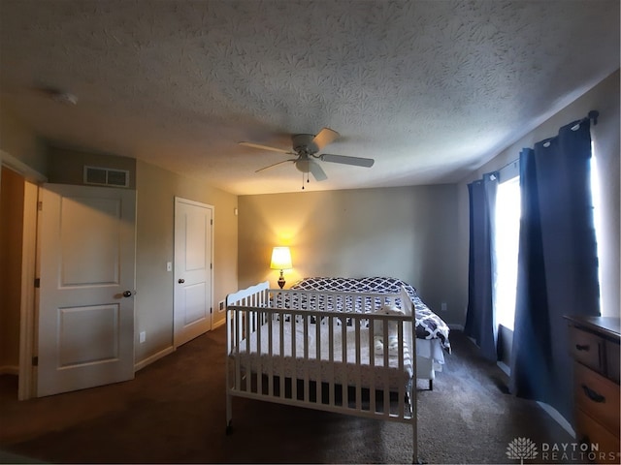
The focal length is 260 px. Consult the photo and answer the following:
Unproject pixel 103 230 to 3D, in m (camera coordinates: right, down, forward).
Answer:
(-2.06, -0.02, 2.56)

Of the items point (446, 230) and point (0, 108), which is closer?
point (0, 108)

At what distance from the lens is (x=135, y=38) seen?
3.93 ft

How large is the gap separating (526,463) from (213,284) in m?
3.99

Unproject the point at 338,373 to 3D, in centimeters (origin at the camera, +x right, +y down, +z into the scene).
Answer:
(20, 101, 185)

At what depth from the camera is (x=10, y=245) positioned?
2.74 metres

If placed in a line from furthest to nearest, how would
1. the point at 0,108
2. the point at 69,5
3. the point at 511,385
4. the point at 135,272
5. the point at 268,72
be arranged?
the point at 135,272 > the point at 511,385 > the point at 0,108 > the point at 268,72 > the point at 69,5

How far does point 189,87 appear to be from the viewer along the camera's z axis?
1568mm

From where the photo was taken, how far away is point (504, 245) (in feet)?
9.34

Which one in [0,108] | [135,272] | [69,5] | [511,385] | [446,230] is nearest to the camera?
[69,5]

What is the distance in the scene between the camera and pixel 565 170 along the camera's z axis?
1.78 metres

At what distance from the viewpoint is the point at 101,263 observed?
254 centimetres

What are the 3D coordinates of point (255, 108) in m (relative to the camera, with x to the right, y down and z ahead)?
(-0.39, -0.88, 1.81)

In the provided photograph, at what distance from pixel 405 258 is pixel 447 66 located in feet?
10.9

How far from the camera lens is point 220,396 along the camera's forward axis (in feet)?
7.54

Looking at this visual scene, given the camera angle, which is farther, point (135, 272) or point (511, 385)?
point (135, 272)

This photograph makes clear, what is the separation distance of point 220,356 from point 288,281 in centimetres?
193

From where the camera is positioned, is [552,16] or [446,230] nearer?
[552,16]

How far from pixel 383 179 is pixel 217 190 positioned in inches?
108

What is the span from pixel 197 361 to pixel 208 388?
2.19ft

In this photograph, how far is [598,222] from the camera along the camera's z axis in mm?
1649

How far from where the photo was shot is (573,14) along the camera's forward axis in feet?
3.58

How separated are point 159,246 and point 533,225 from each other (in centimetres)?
383
